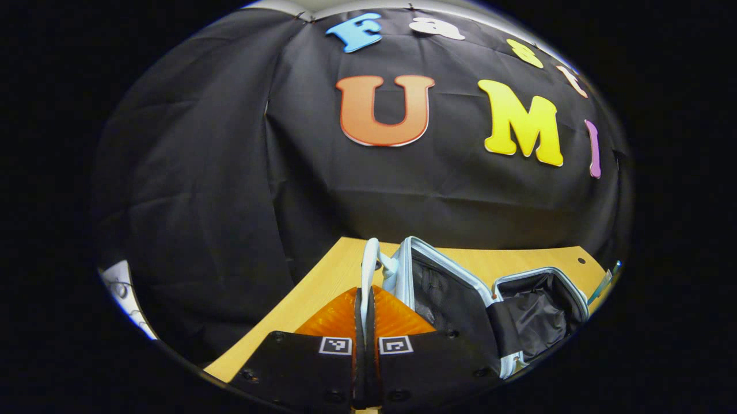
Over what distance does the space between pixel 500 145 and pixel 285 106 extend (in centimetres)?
66.3

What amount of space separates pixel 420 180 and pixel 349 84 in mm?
394

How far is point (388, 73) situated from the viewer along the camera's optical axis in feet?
1.31

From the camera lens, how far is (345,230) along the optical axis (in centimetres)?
57.9

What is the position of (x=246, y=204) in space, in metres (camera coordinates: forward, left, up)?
(0.482, 0.368, 0.019)

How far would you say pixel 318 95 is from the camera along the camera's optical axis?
45.1cm

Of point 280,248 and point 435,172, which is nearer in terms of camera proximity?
point 435,172

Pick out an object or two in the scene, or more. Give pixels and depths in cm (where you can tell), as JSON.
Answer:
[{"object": "small pale-blue suitcase", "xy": [460, 287]}, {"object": "wooden table", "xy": [322, 287], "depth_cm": 35.2}]

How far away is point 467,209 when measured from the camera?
472mm

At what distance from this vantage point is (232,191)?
0.44 meters

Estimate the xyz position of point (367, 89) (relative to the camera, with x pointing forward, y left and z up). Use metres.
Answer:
(0.429, -0.002, 0.399)

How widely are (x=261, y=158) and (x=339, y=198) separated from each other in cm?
29.6

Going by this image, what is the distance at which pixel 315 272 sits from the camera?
1.316 feet

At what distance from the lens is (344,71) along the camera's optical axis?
418mm

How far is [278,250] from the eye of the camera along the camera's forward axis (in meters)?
0.60

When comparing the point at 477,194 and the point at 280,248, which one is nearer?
the point at 477,194

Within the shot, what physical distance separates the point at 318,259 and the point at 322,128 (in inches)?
19.81
